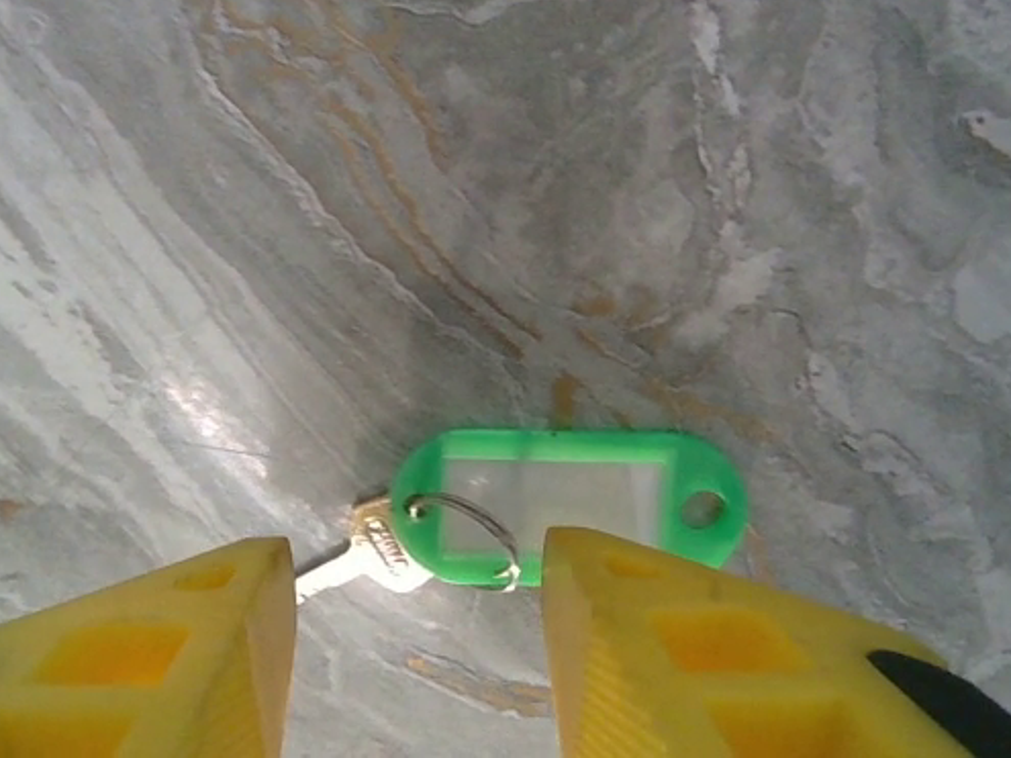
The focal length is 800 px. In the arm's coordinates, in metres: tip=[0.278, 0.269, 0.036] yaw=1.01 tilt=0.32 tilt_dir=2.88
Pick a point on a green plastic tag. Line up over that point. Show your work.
Green plastic tag: pixel (572, 497)
Where the gripper would land: (433, 495)
Error right in the image ≈ 0.020 m
Error up in the image ≈ 0.000 m
Image right, in the arm's axes = (cos(yaw), sin(yaw)) = (cos(1.01), sin(1.01)) = (0.532, 0.847)
Image up, in the arm's axes = (-sin(yaw), cos(yaw)) = (-0.847, 0.532)
Move = error right × image right + error up × image up = 0.020 × (0.532, 0.847) + 0.000 × (-0.847, 0.532) = (0.011, 0.017) m
Target = tip + move = (0.278, 0.269) + (0.011, 0.017) = (0.289, 0.286) m
Length of the move = √(0.011² + 0.017²) = 0.02025 m
Lined up before the move (within 0.02 m)? 0.02025 ≥ 0.02, so no
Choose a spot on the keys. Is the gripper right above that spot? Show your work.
Keys: pixel (380, 558)
Where the gripper would land: (433, 495)
Error right in the image ≈ -0.008 m
Error up in the image ≈ -0.011 m
Image right, in the arm's axes = (cos(yaw), sin(yaw)) = (cos(1.01), sin(1.01)) = (0.532, 0.847)
Image up, in the arm's axes = (-sin(yaw), cos(yaw)) = (-0.847, 0.532)
Move = error right × image right + error up × image up = -0.008 × (0.532, 0.847) + (-0.011) × (-0.847, 0.532) = (0.005, -0.013) m
Target = tip + move = (0.278, 0.269) + (0.005, -0.013) = (0.283, 0.256) m
Length of the move = √(0.005² + (-0.013)²) = 0.014 m
Lined up (within 0.02 m)? 0.014 < 0.02, so yes
